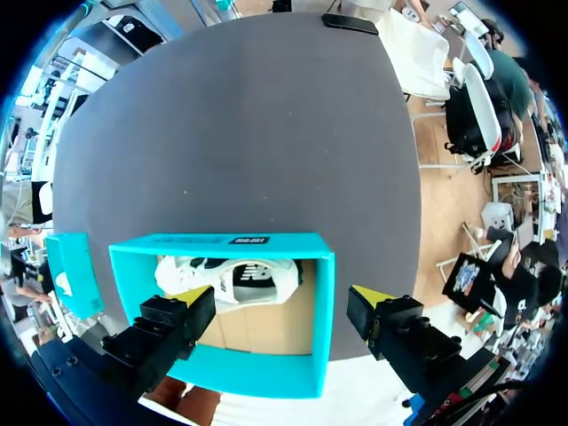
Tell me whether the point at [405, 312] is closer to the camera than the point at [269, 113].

Yes.

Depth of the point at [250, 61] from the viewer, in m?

0.32

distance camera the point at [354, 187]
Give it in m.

0.33

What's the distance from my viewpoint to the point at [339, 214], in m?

0.33

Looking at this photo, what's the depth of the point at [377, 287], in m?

0.34

